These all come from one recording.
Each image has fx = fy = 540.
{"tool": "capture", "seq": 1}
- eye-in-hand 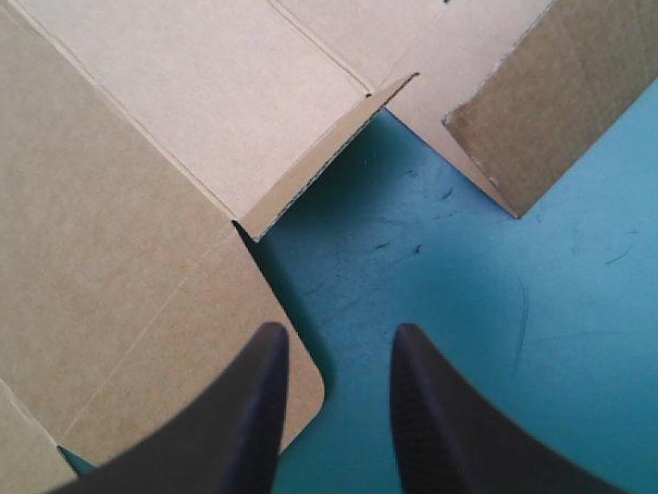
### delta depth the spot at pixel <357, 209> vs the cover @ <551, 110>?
6.5 cm

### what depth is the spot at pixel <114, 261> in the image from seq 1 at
31.7 cm

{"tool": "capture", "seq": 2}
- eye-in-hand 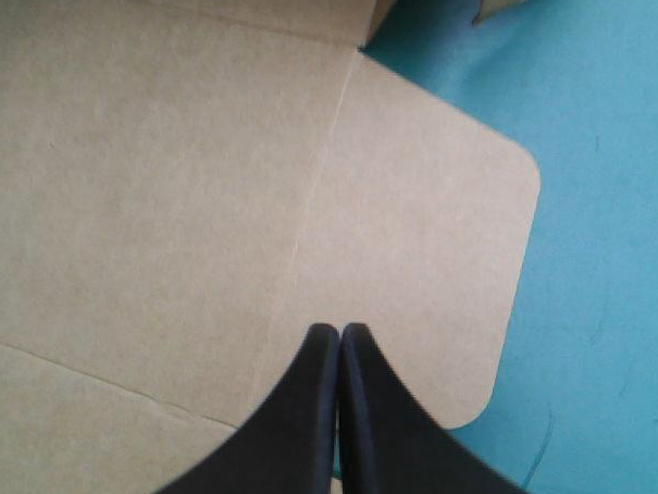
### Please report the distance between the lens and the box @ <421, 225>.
24.4 cm

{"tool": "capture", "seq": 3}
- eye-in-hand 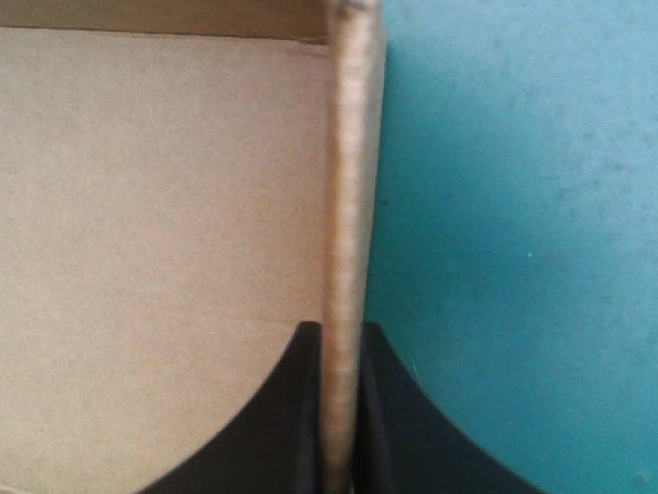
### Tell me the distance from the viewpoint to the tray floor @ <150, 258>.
18.6 cm

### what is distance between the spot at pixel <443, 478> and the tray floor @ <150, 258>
14.3 cm

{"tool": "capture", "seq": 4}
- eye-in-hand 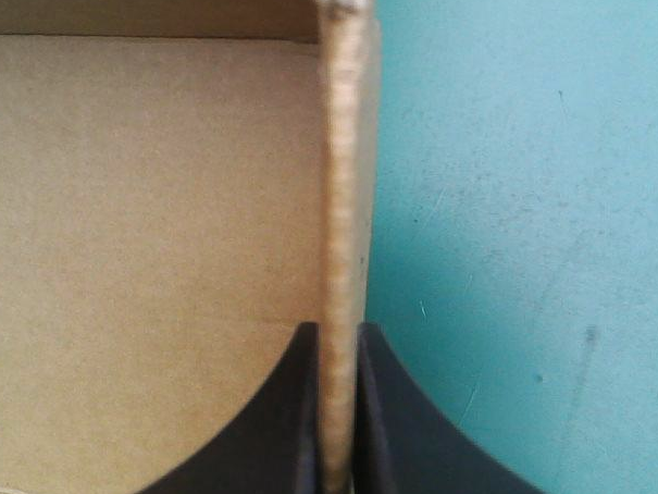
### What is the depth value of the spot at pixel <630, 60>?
31.5 cm

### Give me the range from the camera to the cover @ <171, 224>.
18.3 cm

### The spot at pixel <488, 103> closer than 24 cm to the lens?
no

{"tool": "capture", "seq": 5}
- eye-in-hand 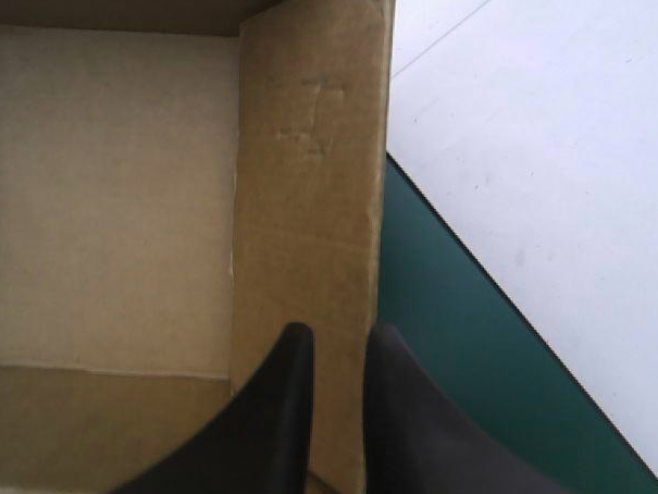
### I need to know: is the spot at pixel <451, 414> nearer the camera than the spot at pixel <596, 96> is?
yes

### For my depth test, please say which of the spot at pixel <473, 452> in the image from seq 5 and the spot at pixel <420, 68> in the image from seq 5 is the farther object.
the spot at pixel <420, 68> in the image from seq 5

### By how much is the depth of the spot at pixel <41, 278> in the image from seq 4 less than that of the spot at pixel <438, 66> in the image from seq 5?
8.6 cm

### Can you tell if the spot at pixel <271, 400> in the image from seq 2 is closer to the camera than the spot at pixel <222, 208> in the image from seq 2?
yes

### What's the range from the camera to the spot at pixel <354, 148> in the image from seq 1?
28.9 cm

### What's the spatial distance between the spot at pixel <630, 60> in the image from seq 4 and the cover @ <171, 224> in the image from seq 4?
28.6 cm

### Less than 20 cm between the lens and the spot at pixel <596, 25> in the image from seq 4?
no

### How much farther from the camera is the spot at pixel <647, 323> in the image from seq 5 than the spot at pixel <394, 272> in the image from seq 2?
4.1 cm

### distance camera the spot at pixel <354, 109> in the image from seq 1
28.6 cm

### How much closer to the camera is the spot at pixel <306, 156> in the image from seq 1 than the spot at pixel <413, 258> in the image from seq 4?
4.9 cm

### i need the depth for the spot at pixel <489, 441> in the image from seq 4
31.8 cm

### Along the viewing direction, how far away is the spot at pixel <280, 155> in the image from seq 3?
16.8 cm

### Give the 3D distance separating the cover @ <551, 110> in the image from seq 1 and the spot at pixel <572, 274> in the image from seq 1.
8.6 cm

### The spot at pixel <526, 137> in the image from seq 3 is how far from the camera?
15.2 cm

